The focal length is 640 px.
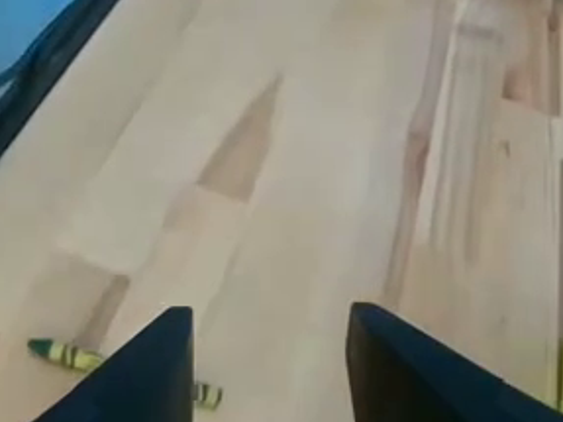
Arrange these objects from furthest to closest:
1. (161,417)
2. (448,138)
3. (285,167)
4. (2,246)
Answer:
1. (448,138)
2. (285,167)
3. (2,246)
4. (161,417)

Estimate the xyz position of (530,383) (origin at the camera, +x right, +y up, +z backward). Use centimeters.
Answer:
(12.5, -8.8, -33.8)

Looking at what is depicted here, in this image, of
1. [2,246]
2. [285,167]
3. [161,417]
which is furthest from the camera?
[285,167]

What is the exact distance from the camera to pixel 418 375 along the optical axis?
0.252 feet

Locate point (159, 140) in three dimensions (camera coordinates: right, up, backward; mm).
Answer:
(-72, 41, -367)

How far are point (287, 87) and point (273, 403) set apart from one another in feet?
0.70

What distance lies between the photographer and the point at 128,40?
409 millimetres

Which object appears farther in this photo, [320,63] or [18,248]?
[320,63]

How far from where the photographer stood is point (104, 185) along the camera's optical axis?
1.112 ft

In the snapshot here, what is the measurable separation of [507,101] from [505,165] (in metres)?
0.07

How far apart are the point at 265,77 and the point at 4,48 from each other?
4.115 feet

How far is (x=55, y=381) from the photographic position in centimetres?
27.2

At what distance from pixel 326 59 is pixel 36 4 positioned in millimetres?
1356

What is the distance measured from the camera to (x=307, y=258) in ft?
1.14

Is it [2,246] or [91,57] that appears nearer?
[2,246]

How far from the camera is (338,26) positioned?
1.552ft

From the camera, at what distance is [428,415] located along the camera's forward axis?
0.07 meters

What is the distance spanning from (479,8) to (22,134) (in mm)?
375

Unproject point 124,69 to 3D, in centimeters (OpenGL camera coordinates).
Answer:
(-9.9, 8.9, -39.3)

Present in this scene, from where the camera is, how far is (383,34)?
48.0 centimetres

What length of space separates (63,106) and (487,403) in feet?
1.11

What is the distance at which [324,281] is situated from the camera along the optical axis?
34.2cm

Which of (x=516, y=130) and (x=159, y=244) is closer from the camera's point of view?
(x=159, y=244)
